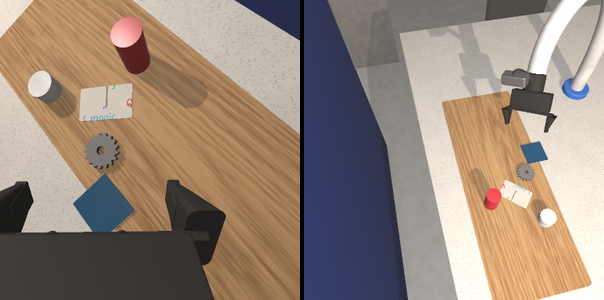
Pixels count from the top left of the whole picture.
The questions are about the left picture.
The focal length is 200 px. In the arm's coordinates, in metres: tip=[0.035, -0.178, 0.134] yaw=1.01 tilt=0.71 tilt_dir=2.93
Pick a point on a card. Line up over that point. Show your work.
Card: at (106, 103)
Spot straight below the gripper: (138, 185)
Gap right in the image ≈ -0.048 m
Gap up in the image ≈ 0.126 m
Image right, in the arm's axes = (cos(yaw), sin(yaw)) = (cos(1.01), sin(1.01)) = (0.532, 0.847)
Image up, in the arm's axes = (-sin(yaw), cos(yaw)) = (-0.847, 0.532)
Move = gap right × image right + gap up × image up = -0.048 × (0.532, 0.847) + 0.126 × (-0.847, 0.532) = (-0.132, 0.026) m
New position = tip + move = (0.035, -0.178) + (-0.132, 0.026) = (-0.097, -0.152) m
Distance to move = √((-0.132)² + 0.026²) = 0.135 m
Lined up before the move (within 0.02 m)? 0.135 ≥ 0.02, so no
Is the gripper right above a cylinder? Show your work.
Cylinder: at (131, 44)
Spot straight below the gripper: (138, 185)
Gap right in the image ≈ 0.008 m (as if seen from straight overhead; perspective puts the point's pixel left of the landing spot)
Gap up in the image ≈ 0.167 m
Image right, in the arm's axes = (cos(yaw), sin(yaw)) = (cos(1.01), sin(1.01)) = (0.532, 0.847)
Image up, in the arm's axes = (-sin(yaw), cos(yaw)) = (-0.847, 0.532)
Move = gap right × image right + gap up × image up = 0.008 × (0.532, 0.847) + 0.167 × (-0.847, 0.532) = (-0.137, 0.096) m
New position = tip + move = (0.035, -0.178) + (-0.137, 0.096) = (-0.102, -0.082) m
Distance to move = √((-0.137)² + 0.096²) = 0.167 m
Lined up (within 0.02 m)? 0.167 ≥ 0.02, so no
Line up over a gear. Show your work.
Gear: at (107, 153)
Spot straight below the gripper: (138, 185)
Gap right in the image ≈ -0.043 m
Gap up in the image ≈ 0.045 m
Image right, in the arm's axes = (cos(yaw), sin(yaw)) = (cos(1.01), sin(1.01)) = (0.532, 0.847)
Image up, in the arm's axes = (-sin(yaw), cos(yaw)) = (-0.847, 0.532)
Move = gap right × image right + gap up × image up = -0.043 × (0.532, 0.847) + 0.045 × (-0.847, 0.532) = (-0.061, -0.012) m
New position = tip + move = (0.035, -0.178) + (-0.061, -0.012) = (-0.026, -0.190) m
Distance to move = √((-0.061)² + (-0.012)²) = 0.062 m
Lined up before the move (within 0.02 m)? 0.062 ≥ 0.02, so no
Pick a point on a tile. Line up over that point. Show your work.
Tile: at (103, 206)
Spot straight below the gripper: (138, 185)
Gap right in the image ≈ -0.051 m
Gap up in the image ≈ -0.028 m
Image right, in the arm's axes = (cos(yaw), sin(yaw)) = (cos(1.01), sin(1.01)) = (0.532, 0.847)
Image up, in the arm's axes = (-sin(yaw), cos(yaw)) = (-0.847, 0.532)
Move = gap right × image right + gap up × image up = -0.051 × (0.532, 0.847) + (-0.028) × (-0.847, 0.532) = (-0.003, -0.058) m
New position = tip + move = (0.035, -0.178) + (-0.003, -0.058) = (0.032, -0.236) m
Distance to move = √((-0.003)² + (-0.058)²) = 0.058 m
Lined up before the move (within 0.02 m)? 0.058 ≥ 0.02, so no
